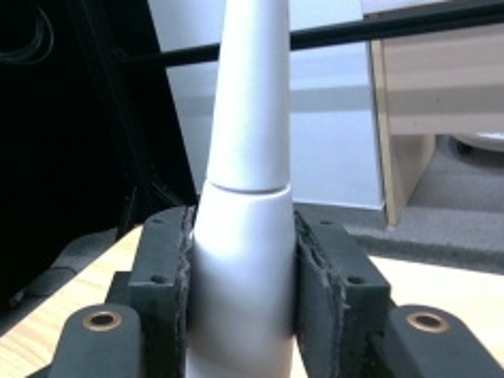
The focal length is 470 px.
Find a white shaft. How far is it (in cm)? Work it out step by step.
Pixel: (242, 263)
Edges: (198, 215), (294, 220)
Span in pixels = √((294 − 198)² + (220 − 215)²) = 96 px
Physical span ≈ 1.9 cm
Distance from the camera = focal length × physical span / span in pixels = 470 × 1.9 / 96 = 9.3 cm
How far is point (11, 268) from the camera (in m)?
1.04
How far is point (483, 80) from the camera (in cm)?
113.5
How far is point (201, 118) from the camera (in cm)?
165.5
